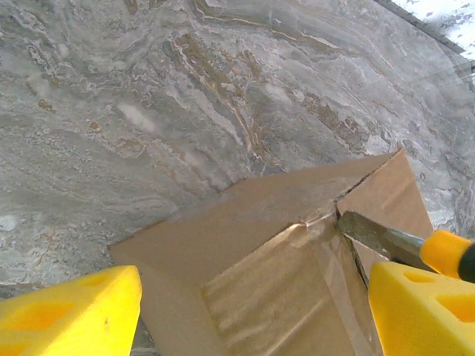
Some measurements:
Operator: Could you work out how far sideways the hand needs to shift to line up with the knife?
(A) left 59 mm
(B) right 59 mm
Robot: (B)
